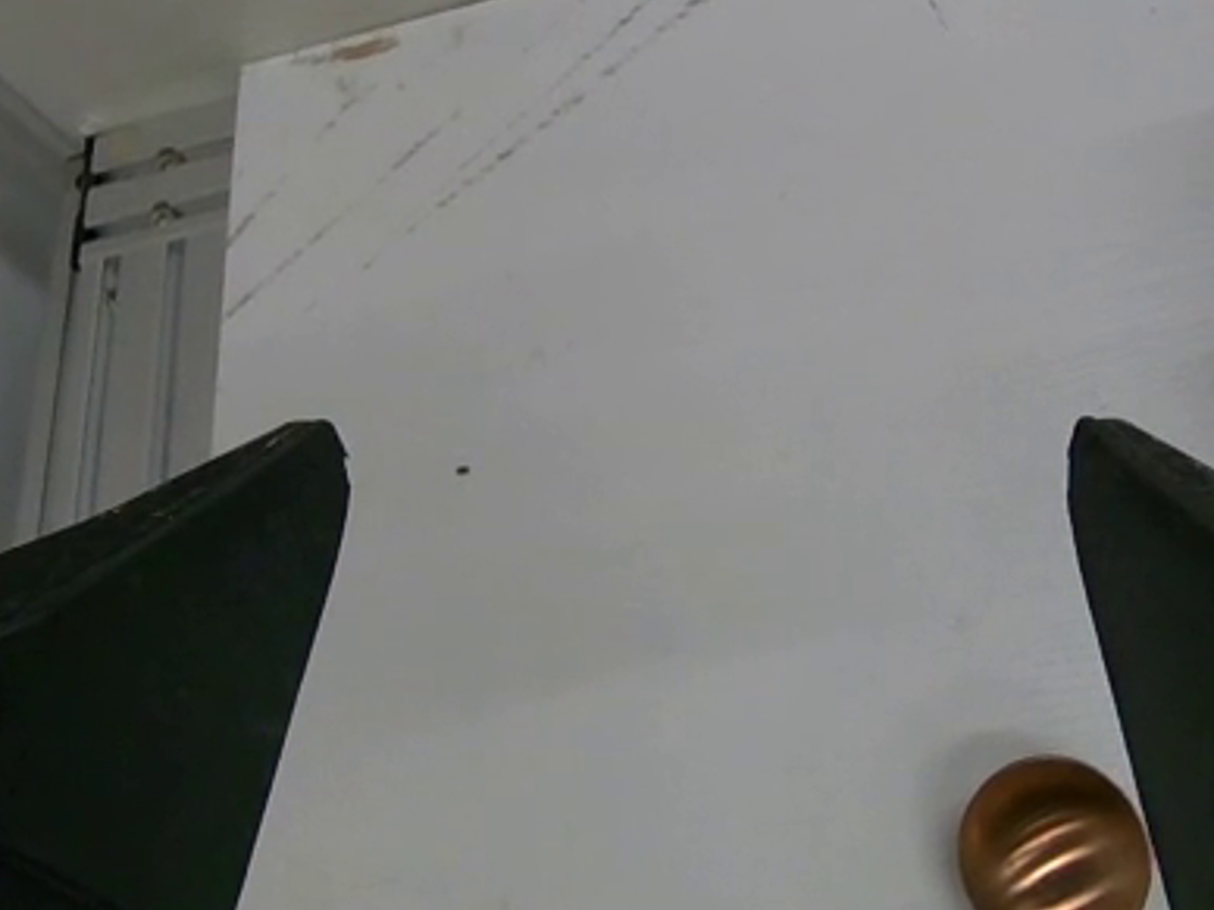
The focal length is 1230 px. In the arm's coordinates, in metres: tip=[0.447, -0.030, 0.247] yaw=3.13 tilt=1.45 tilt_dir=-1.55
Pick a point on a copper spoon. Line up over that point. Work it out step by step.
Copper spoon: at (1052, 842)
Going straight down, the gripper lands at: (881, 798)
Gap right in the picture ≈ 0.045 m
Gap up in the picture ≈ -0.015 m
Picture right, in the arm's axes = (cos(yaw), sin(yaw)) = (cos(3.13), sin(3.13)) = (-1.000, 0.012)
Picture up, in the arm's axes = (-sin(yaw), cos(yaw)) = (-0.012, -1.000)
Move = gap right × picture right + gap up × picture up = 0.045 × (-1.000, 0.012) + (-0.015) × (-0.012, -1.000) = (-0.045, 0.016) m
Goal = tip + move = (0.447, -0.030) + (-0.045, 0.016) = (0.402, -0.014) m
Distance to move = √((-0.045)² + 0.016²) = 0.048 m
Already lined up (within 0.02 m)? 0.048 ≥ 0.02, so no
